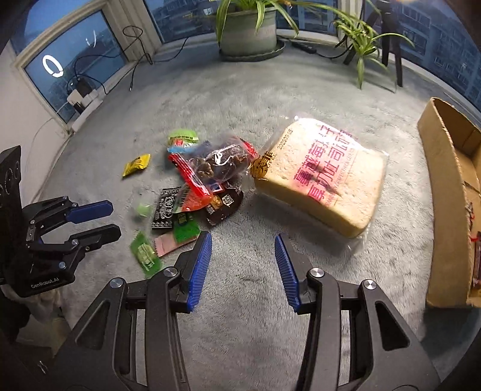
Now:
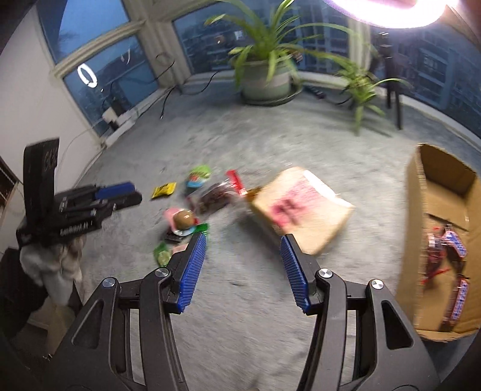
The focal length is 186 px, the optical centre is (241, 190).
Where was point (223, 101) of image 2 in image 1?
[200, 62]
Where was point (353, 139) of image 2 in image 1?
[357, 92]
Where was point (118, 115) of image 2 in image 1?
[83, 95]
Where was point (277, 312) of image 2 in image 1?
hidden
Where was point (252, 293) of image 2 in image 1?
[275, 287]
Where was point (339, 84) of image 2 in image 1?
[328, 41]
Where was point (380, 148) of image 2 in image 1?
[387, 102]
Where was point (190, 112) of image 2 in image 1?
[163, 78]
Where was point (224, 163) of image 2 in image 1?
[208, 122]
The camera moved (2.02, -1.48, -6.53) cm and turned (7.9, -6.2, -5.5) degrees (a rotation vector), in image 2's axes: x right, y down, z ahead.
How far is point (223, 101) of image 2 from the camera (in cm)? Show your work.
Same point in image 1: (200, 62)
Lens distortion: too large to triangulate
Estimated depth ≈ 47.6 cm
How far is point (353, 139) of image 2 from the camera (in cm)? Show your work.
Same point in image 1: (357, 92)
Lens distortion: too large to triangulate
Estimated depth ≈ 28.7 cm
